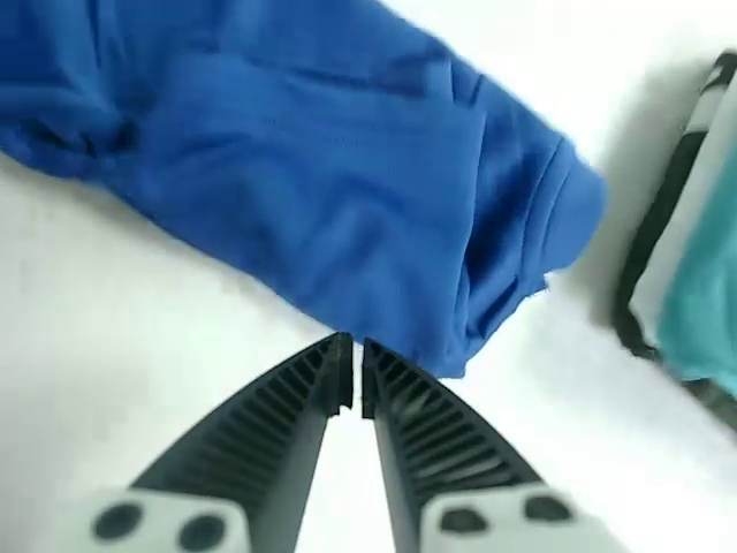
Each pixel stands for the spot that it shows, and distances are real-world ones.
Pixel column 423, row 418 and pixel column 711, row 182 sit about 158 mm from each other.
The distance from the camera to pixel column 31, row 256 is 172 mm.
Between pixel column 468, row 348 and pixel column 176, row 322, the distance is 100 mm.
Pixel column 176, row 322 sits 179 mm from the camera.
From the viewpoint of this photo, pixel column 423, row 418 is 99 mm away.
Along the camera's viewing axis, pixel column 468, row 348 is 177 mm out.
The z-distance from the camera to pixel column 14, row 44 is 162 mm.
